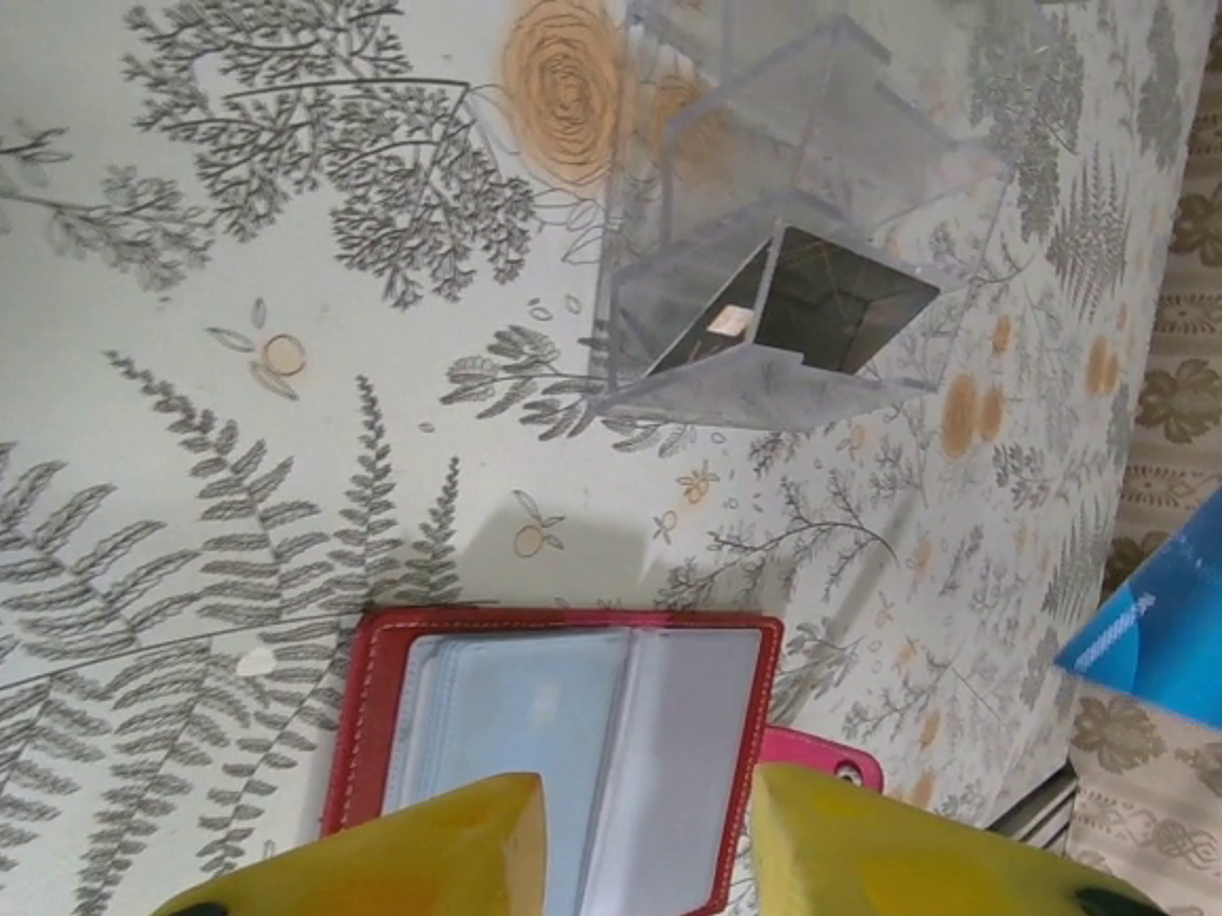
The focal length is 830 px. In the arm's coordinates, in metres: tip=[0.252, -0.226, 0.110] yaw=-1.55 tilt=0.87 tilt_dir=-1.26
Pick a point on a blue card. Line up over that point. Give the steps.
Blue card: at (1197, 636)
Going straight down, the gripper lands at: (269, 619)
Error right in the image ≈ 0.133 m
Error up in the image ≈ -0.013 m
Image right, in the arm's axes = (cos(yaw), sin(yaw)) = (cos(-1.55), sin(-1.55)) = (0.021, -1.000)
Image up, in the arm's axes = (-sin(yaw), cos(yaw)) = (1.000, 0.021)
Move = error right × image right + error up × image up = 0.133 × (0.021, -1.000) + (-0.013) × (1.000, 0.021) = (-0.010, -0.133) m
New position = tip + move = (0.252, -0.226) + (-0.010, -0.133) = (0.242, -0.359) m
Distance to move = √((-0.010)² + (-0.133)²) = 0.133 m
Already lined up (within 0.02 m)? 0.133 ≥ 0.02, so no
